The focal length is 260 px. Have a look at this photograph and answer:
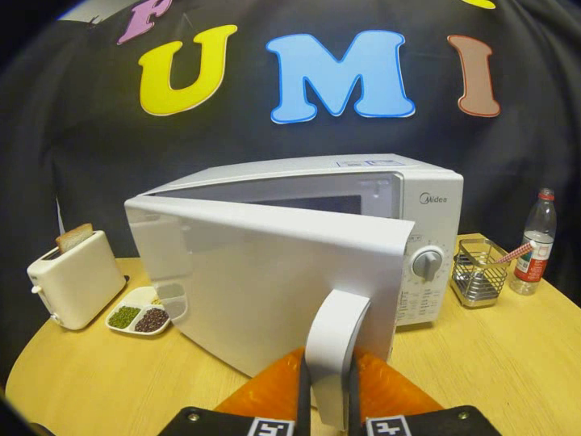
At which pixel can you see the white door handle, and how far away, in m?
[334,349], 0.106 m

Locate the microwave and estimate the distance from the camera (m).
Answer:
(407, 211), 0.255 m

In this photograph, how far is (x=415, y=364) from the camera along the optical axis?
0.256m

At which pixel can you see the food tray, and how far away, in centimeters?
(135, 312), 42.8 centimeters

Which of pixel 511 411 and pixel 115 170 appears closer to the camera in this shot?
pixel 511 411

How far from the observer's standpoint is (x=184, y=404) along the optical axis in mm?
222

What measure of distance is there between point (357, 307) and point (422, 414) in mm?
66

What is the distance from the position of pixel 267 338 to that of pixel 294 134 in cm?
54.5

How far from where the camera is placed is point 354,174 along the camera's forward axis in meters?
0.259

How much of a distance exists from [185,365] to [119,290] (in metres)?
0.362

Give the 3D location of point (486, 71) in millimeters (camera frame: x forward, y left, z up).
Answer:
(447, -483, 479)

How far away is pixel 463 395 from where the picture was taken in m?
0.187

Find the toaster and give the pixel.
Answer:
(76, 280)

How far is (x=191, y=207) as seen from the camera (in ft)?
0.621

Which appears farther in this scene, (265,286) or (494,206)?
(494,206)

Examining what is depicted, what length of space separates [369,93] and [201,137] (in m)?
0.430

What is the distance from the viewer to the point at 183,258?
0.700 feet

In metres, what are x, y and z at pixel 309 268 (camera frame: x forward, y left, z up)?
(0.132, -0.009, -0.029)

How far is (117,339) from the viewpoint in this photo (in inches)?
13.91

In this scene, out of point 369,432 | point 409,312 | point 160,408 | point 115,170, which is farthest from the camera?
point 115,170

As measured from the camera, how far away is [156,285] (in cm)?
29.9
